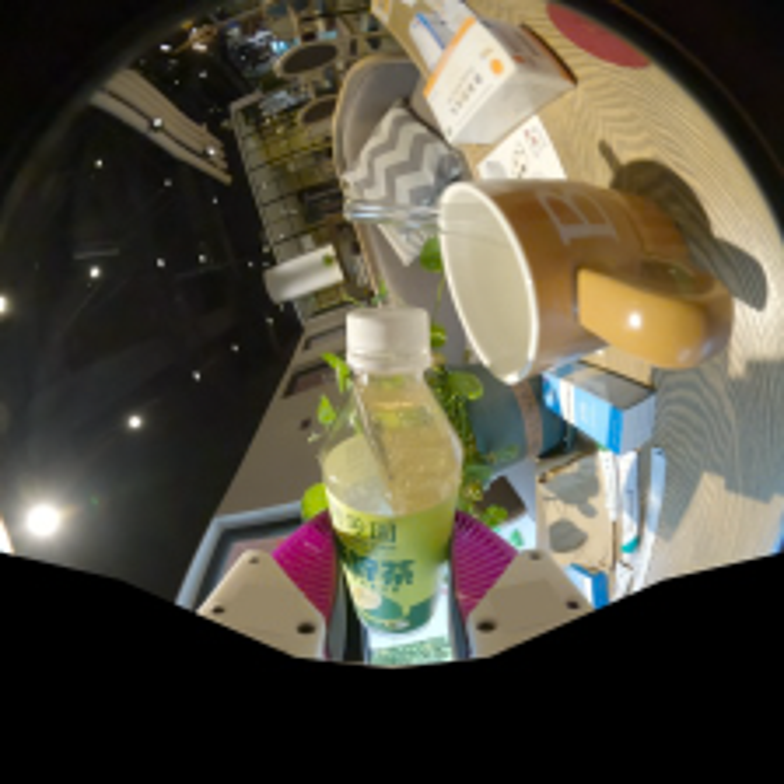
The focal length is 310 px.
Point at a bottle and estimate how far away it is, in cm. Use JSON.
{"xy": [390, 460], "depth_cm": 9.4}
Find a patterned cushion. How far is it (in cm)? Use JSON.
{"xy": [400, 162], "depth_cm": 79.0}
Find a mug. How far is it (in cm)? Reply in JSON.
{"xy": [544, 274], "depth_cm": 7.9}
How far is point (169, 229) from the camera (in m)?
2.58
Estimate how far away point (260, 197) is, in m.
4.65
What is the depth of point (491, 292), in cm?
14.5
